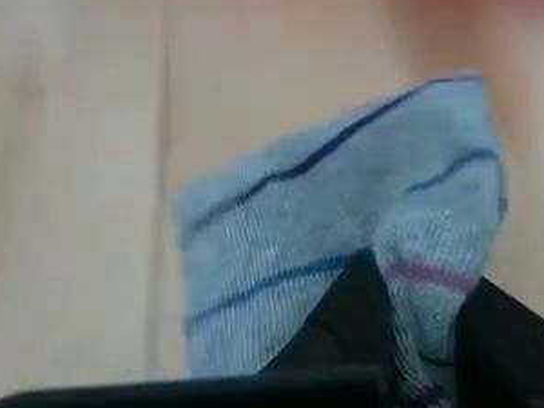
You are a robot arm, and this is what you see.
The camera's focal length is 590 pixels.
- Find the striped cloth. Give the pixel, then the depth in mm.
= (419, 291), 87 millimeters
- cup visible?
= no
